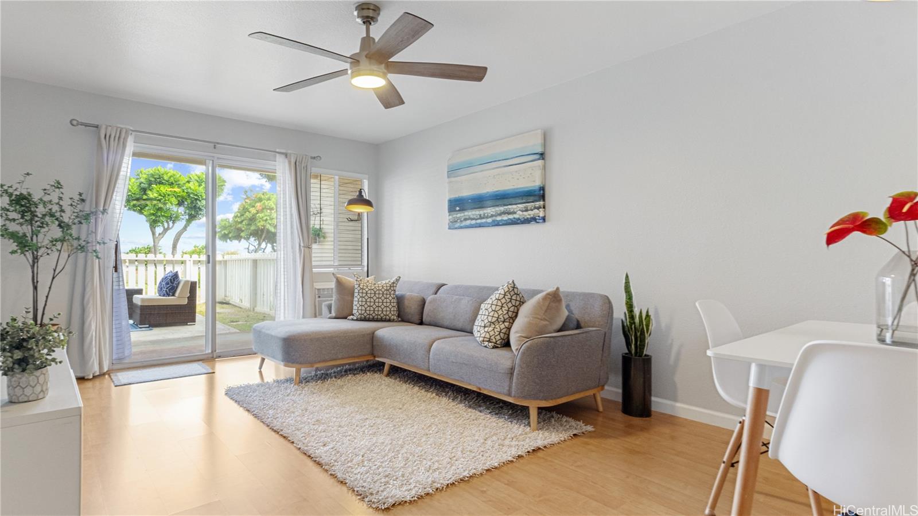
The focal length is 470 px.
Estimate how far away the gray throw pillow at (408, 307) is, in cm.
452.3
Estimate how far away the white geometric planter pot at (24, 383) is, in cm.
150.6
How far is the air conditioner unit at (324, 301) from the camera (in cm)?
565.6
